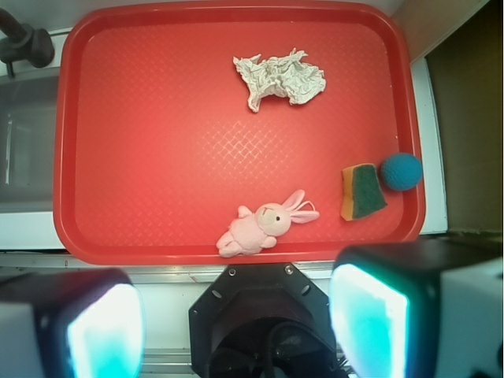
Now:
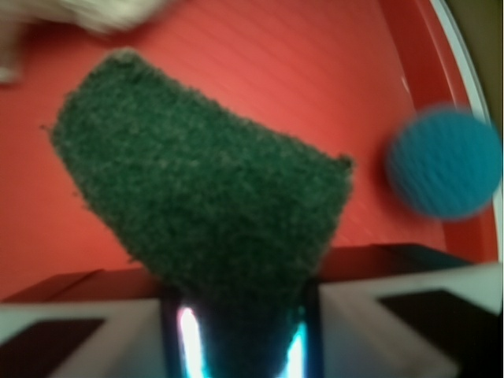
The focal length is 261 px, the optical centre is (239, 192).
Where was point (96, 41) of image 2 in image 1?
[279, 100]
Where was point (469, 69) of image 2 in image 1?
[433, 125]
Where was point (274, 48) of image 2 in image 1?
[343, 111]
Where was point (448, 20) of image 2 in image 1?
[427, 100]
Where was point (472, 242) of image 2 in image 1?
[412, 196]
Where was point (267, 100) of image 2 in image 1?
[337, 130]
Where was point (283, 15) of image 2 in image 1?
[348, 98]
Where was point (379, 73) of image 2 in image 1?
[384, 124]
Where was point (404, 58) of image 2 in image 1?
[396, 119]
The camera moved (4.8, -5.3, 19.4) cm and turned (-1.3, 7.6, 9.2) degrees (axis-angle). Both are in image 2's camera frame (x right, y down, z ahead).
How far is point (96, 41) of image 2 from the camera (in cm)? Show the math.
Same point in image 1: (279, 100)
Lens distortion: too large to triangulate
Estimated depth ≈ 10.1 cm
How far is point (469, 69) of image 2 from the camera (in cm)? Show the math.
Same point in image 1: (433, 125)
Lens distortion: too large to triangulate
Estimated depth ≈ 13.3 cm
